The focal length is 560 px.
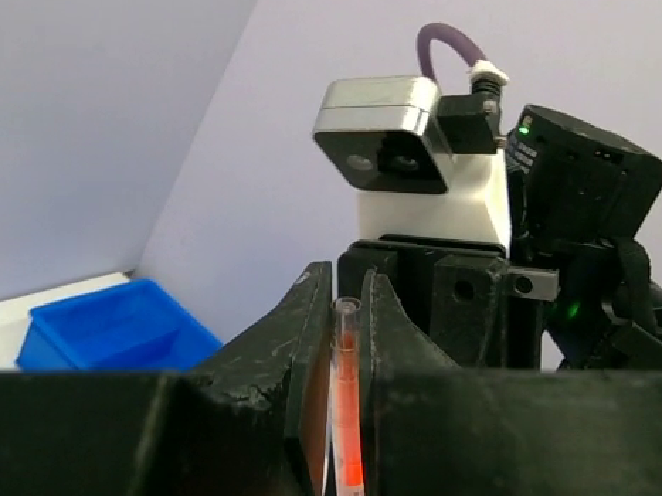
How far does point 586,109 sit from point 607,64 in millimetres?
58

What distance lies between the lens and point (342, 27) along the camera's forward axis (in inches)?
30.90

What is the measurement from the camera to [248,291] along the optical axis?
92.5cm

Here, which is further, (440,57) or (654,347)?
(440,57)

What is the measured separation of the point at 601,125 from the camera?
0.65m

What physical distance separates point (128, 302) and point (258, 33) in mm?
448

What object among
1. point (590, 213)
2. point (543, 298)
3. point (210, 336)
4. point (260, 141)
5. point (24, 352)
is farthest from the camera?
point (260, 141)

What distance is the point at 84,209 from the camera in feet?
2.72

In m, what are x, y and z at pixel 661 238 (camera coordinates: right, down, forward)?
(0.393, -0.011, 0.633)

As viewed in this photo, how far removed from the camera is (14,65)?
60.7 centimetres

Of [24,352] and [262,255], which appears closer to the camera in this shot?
[24,352]

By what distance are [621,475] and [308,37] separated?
847 millimetres

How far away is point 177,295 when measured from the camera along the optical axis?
99.4cm

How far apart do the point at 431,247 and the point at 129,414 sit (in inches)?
6.90

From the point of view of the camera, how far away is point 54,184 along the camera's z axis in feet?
2.48

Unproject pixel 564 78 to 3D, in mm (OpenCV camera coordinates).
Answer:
(290, -210, 660)

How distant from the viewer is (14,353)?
74.0 centimetres

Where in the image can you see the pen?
(348, 415)
